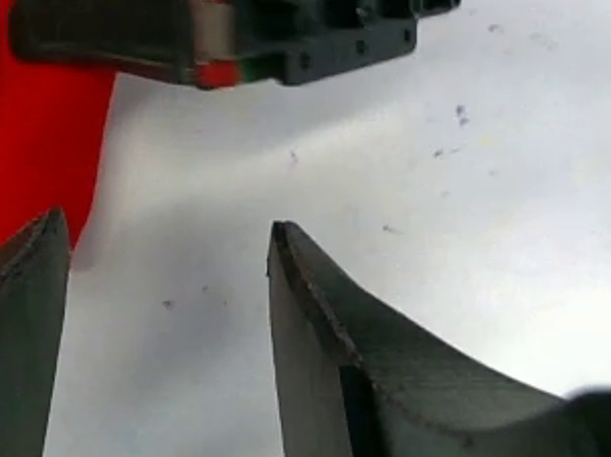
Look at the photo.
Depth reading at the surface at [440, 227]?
265 millimetres
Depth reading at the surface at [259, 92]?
238 millimetres
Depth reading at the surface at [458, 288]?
269 millimetres
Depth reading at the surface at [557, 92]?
286 millimetres
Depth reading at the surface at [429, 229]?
264 millimetres
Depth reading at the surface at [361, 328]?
96 millimetres
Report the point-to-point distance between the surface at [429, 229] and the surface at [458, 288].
22 millimetres
